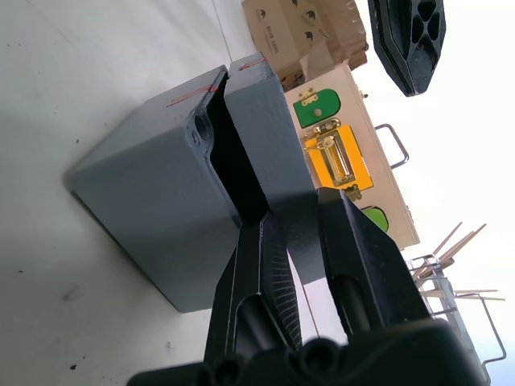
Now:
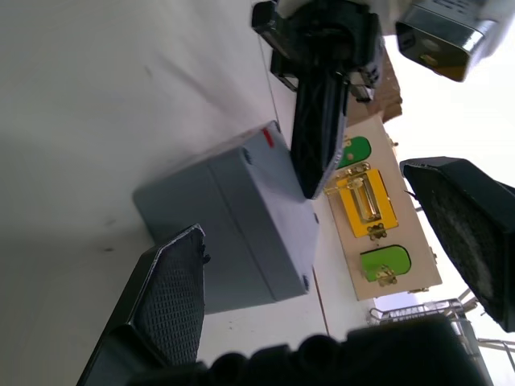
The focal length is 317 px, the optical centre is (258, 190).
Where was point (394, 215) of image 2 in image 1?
[369, 174]
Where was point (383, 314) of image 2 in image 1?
hidden
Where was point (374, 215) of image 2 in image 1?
[347, 175]
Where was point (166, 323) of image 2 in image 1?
on the gripper
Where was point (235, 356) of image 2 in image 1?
on the gripper
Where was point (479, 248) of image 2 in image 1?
on the gripper
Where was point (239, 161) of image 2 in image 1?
moved
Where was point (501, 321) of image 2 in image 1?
on the gripper
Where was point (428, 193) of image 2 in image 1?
on the gripper
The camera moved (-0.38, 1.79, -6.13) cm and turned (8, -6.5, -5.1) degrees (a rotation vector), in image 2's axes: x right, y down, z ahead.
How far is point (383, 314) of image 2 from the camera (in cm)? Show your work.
Same point in image 1: hidden, so can't triangulate
Depth ≈ 50.5 cm
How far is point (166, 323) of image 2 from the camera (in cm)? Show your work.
Same point in image 1: it moves with the camera, so can't triangulate
Depth ≈ 6.9 cm
